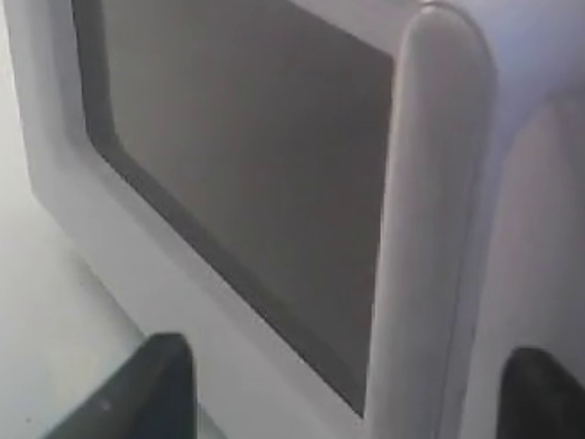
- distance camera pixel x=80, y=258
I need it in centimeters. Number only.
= 46.5
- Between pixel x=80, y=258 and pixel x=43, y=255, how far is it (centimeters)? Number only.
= 2.0
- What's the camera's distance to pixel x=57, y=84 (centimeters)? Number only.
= 39.4
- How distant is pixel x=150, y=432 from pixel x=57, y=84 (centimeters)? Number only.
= 32.2
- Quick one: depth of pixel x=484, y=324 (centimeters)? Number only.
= 15.7
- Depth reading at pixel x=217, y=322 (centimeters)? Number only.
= 30.7
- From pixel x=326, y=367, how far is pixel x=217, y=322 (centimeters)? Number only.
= 5.5
